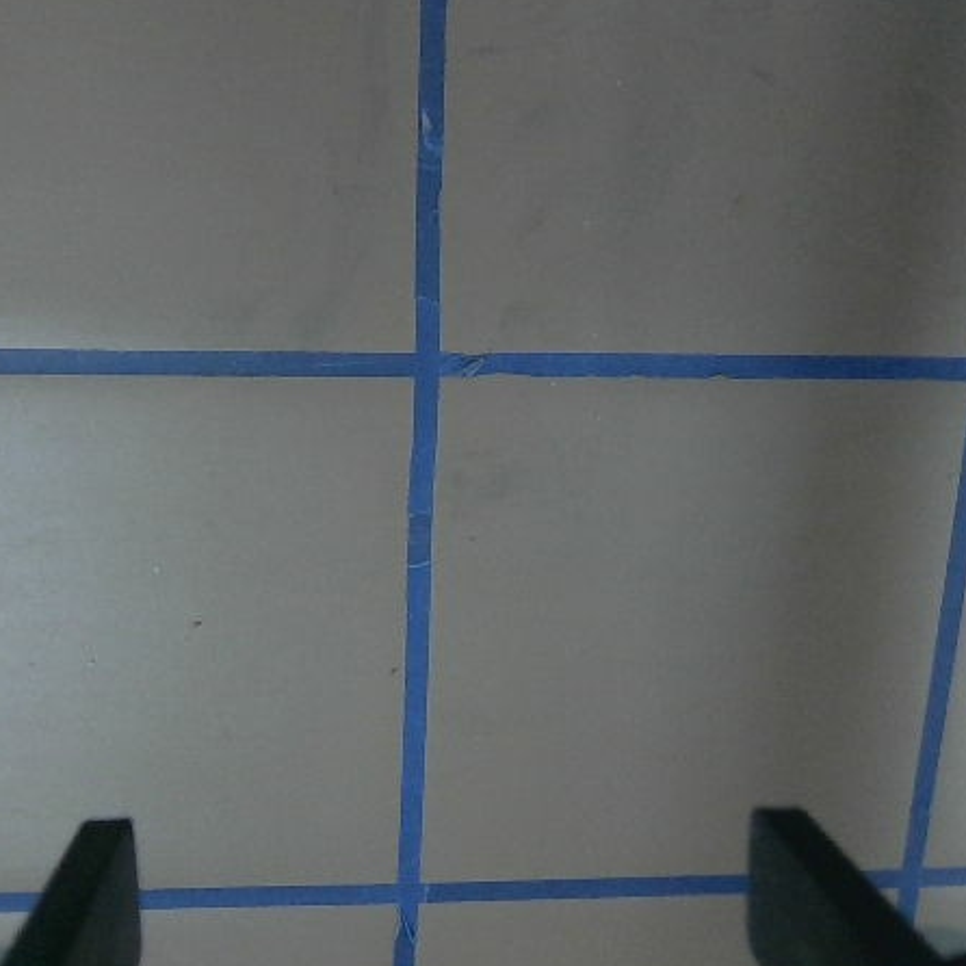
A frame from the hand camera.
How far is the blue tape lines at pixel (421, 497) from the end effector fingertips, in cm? 26.9 centimetres
